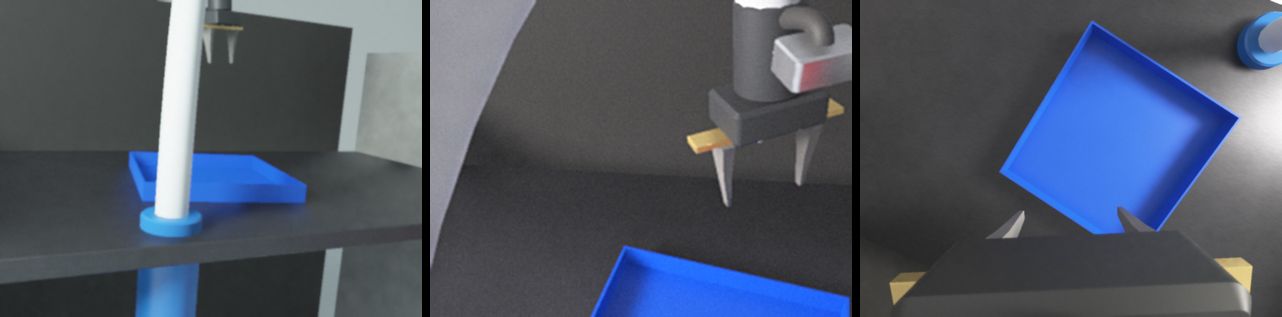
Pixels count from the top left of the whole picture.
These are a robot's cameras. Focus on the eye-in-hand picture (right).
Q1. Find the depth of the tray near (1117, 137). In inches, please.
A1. 15.3 inches.

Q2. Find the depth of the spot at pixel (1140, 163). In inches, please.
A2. 15.3 inches.

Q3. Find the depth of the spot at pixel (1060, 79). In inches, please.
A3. 14.7 inches.

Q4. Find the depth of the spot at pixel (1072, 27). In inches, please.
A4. 15.0 inches.

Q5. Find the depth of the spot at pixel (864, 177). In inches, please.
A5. 17.0 inches.

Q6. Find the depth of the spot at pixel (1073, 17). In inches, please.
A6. 14.9 inches.

